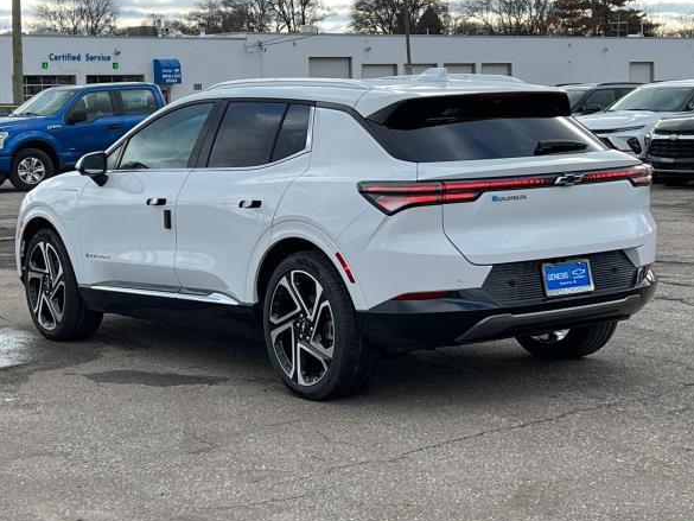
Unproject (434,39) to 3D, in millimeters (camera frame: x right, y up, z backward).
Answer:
(5510, 13850, -71915)

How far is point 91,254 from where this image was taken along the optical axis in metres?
7.31

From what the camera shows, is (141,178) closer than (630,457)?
No

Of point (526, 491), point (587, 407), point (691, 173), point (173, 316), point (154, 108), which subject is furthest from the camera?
point (154, 108)

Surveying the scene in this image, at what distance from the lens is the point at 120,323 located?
841cm

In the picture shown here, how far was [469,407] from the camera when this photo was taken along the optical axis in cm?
572

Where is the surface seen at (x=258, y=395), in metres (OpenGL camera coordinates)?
(-0.47, -0.71, -6.07)

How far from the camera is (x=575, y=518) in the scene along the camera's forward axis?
4158 millimetres

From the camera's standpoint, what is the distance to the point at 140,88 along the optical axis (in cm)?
2160

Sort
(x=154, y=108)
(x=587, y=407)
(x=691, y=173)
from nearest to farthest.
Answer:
(x=587, y=407)
(x=691, y=173)
(x=154, y=108)

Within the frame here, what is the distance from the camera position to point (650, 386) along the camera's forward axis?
6023mm

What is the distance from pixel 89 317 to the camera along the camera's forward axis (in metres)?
7.62

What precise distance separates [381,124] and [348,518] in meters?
2.20

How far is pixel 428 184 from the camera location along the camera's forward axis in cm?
533

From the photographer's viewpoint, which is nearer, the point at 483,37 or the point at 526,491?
the point at 526,491

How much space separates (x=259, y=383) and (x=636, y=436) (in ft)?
7.07

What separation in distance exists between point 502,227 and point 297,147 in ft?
4.10

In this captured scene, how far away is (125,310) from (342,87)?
2.14 m

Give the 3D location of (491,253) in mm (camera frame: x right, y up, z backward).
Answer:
(682, 34, -5399)

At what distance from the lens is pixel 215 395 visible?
609 cm

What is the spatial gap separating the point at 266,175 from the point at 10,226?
995cm

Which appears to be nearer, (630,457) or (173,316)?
(630,457)

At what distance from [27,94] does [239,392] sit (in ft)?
194
